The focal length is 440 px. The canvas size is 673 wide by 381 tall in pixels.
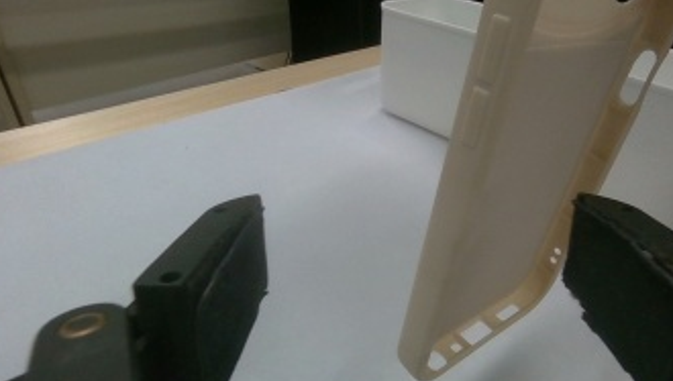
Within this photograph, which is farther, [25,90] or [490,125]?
[25,90]

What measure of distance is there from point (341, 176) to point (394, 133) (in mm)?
85

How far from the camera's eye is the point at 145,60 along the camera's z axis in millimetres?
1473

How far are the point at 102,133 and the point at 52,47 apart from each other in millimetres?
1109

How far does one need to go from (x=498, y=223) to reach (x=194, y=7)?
5.184 feet

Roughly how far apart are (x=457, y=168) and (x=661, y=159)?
22.2 centimetres

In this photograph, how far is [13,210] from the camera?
274 millimetres

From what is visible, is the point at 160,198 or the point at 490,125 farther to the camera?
the point at 160,198

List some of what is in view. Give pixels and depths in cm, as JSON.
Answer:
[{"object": "case", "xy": [523, 155], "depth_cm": 13.0}]

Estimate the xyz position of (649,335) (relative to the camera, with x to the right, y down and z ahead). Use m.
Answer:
(0.055, 0.026, 0.073)

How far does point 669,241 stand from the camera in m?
0.078

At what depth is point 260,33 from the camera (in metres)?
1.723

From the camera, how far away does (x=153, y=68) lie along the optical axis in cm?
150.4

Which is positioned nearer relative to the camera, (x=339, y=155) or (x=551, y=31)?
(x=551, y=31)

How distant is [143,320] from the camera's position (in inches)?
2.70

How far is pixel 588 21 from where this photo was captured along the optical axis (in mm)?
116

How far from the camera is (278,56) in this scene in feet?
5.998

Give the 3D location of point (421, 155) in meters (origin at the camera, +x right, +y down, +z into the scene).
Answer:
(0.068, -0.028, 0.350)
